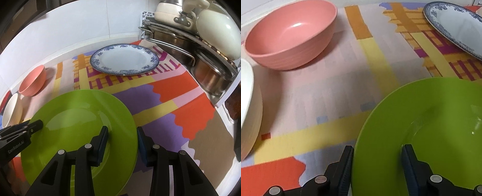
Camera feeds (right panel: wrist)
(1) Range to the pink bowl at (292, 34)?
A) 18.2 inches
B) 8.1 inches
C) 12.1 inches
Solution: B
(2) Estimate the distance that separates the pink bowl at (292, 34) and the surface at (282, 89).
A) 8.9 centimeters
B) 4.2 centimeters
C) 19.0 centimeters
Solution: A
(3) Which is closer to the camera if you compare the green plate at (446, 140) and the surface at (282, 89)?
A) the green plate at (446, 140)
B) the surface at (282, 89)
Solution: A
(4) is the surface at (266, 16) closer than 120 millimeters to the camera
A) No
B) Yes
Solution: A
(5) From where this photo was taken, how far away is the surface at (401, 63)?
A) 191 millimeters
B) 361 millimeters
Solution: A
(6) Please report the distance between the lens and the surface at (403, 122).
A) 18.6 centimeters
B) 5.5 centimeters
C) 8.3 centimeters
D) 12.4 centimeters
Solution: D
